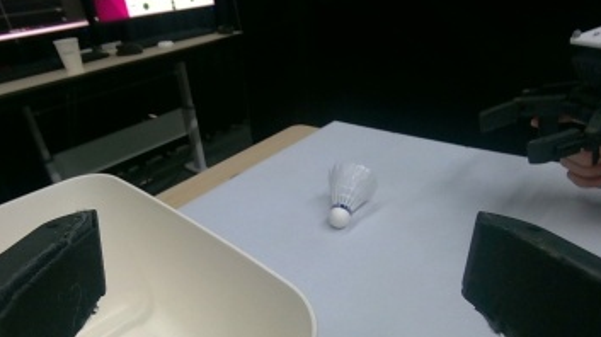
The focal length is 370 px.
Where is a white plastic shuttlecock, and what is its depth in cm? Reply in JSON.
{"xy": [351, 177], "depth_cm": 46.5}
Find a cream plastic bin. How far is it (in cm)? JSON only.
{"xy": [198, 332], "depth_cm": 31.0}
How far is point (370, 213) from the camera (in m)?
0.48
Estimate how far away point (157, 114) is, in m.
2.07
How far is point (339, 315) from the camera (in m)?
0.34
